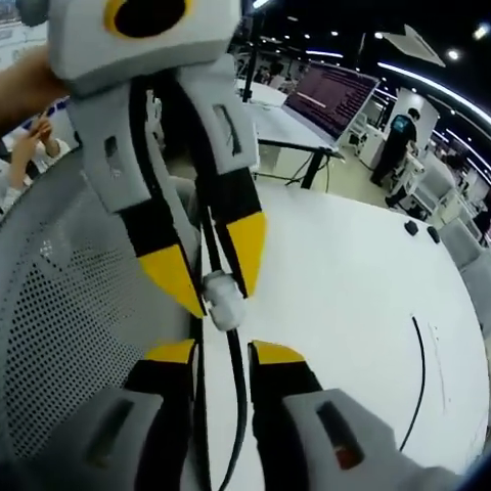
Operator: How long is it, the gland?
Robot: 3 cm.
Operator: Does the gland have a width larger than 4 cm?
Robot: No.
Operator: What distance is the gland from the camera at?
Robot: 10 cm.
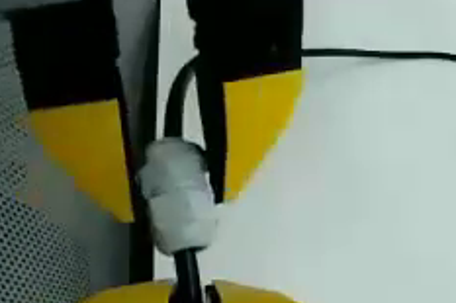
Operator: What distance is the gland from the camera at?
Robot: 10 cm.
